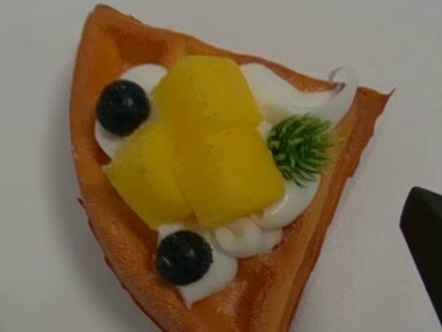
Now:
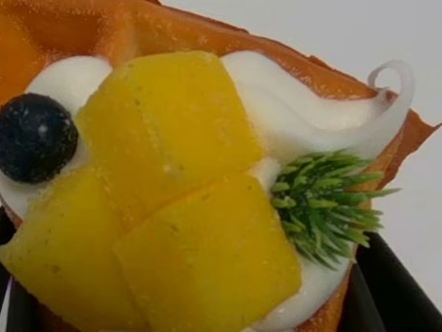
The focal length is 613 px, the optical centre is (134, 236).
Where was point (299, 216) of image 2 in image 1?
on the gripper
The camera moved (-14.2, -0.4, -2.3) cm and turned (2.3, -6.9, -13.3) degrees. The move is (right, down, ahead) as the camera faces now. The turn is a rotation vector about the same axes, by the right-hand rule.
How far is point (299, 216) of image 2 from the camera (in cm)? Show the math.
Match in image 1: it moves with the camera, so can't triangulate
Estimated depth: about 9.3 cm
